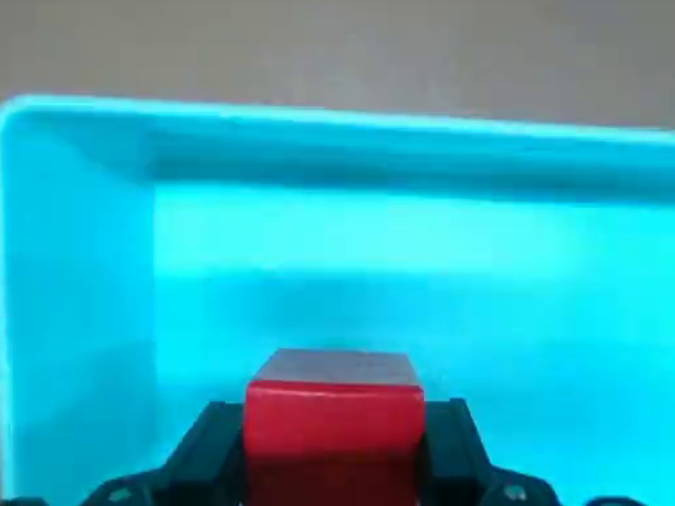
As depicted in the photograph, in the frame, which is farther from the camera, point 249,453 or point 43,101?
point 43,101

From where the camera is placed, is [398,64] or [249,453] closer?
[249,453]

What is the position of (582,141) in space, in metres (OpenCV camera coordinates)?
(0.077, -0.035, 0.154)

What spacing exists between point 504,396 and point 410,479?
156mm

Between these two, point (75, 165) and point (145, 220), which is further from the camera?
point (145, 220)

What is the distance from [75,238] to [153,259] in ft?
0.209

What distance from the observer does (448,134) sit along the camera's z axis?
15.5 centimetres

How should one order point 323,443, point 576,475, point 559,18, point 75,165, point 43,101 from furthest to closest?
point 576,475
point 559,18
point 75,165
point 43,101
point 323,443

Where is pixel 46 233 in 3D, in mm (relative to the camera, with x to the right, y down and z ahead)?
(-99, -7, 179)

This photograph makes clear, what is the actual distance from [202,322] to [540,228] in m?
0.178

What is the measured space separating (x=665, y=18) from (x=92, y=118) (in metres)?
0.260

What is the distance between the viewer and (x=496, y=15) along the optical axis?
0.241 metres

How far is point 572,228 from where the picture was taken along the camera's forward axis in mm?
249

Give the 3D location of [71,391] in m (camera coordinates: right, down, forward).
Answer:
(-0.101, 0.053, 0.197)

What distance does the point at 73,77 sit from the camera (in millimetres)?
249

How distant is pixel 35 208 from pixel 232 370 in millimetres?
125

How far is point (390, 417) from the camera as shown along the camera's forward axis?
121mm

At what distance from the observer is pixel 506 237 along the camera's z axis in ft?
0.823

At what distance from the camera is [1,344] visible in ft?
0.537

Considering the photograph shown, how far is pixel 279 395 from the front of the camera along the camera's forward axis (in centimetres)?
12.2

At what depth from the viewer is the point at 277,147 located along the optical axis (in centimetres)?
22.1

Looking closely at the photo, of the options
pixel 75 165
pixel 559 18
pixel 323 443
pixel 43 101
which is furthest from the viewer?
pixel 559 18

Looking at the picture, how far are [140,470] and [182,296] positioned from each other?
0.292 feet
